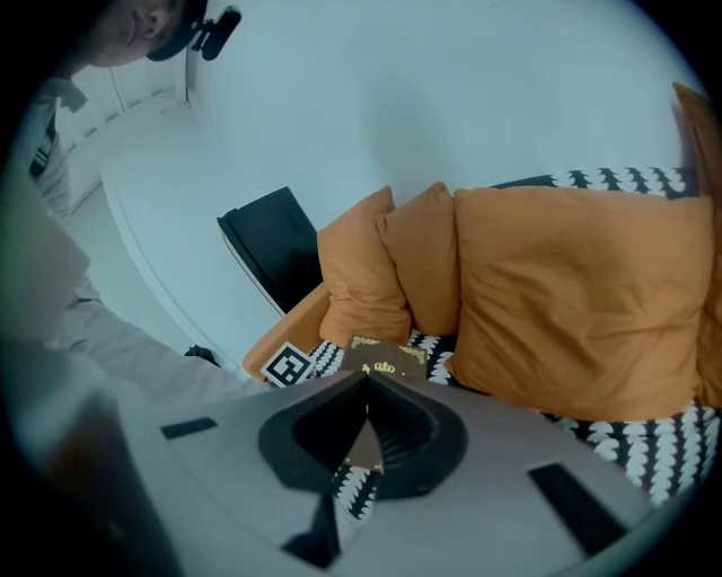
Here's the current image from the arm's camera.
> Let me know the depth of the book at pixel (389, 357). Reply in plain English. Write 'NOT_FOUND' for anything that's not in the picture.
It's about 0.297 m away.
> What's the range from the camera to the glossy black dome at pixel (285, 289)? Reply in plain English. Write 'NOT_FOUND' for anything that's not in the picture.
NOT_FOUND
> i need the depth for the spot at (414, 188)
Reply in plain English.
The spot at (414, 188) sits about 0.430 m away.
